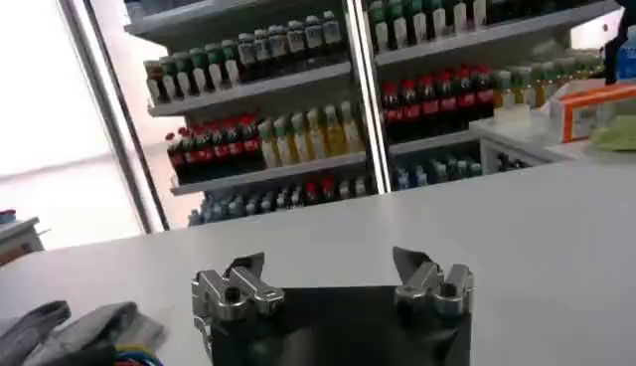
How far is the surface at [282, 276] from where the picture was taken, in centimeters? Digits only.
42.2
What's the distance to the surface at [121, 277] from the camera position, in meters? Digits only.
0.524
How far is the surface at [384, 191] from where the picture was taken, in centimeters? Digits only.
128.2
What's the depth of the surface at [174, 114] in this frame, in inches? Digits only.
64.2
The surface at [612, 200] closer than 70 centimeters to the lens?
yes
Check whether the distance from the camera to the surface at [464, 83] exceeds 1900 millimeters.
no
